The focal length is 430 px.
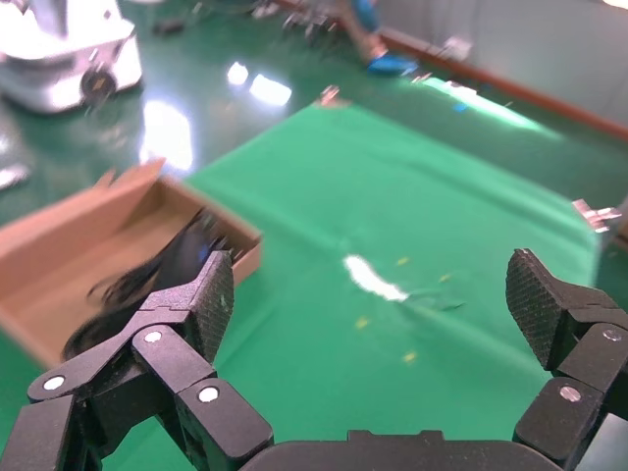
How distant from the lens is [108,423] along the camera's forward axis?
0.10 meters

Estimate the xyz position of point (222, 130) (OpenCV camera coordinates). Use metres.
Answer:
(-0.491, -0.567, 2.360)

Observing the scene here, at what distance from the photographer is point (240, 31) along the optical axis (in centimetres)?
345.0

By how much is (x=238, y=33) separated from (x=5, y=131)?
6.265ft

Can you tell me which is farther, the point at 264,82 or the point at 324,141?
the point at 264,82

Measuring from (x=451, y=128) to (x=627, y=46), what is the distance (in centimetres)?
121.7

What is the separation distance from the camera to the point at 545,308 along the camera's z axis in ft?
0.40

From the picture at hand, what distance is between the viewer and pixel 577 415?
74 millimetres

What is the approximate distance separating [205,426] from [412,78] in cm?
333.3

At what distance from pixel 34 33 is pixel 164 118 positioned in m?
0.70

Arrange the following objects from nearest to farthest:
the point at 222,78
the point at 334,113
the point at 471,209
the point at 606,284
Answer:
the point at 471,209, the point at 334,113, the point at 606,284, the point at 222,78

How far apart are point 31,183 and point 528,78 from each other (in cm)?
307.8

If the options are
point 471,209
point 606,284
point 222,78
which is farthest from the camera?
point 222,78

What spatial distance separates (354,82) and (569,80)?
148.1cm

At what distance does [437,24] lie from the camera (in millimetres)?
3184

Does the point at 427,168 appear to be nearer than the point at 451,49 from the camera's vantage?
Yes

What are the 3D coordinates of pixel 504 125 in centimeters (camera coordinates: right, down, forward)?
(125.7, -72.7, 272.3)

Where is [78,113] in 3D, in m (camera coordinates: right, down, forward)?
(-1.209, -0.632, 2.294)

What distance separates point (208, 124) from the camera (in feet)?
7.87

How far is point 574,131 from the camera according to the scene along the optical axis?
110.84 inches

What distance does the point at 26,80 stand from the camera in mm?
2170

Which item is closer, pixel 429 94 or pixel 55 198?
pixel 55 198

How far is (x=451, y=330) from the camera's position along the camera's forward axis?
0.52m
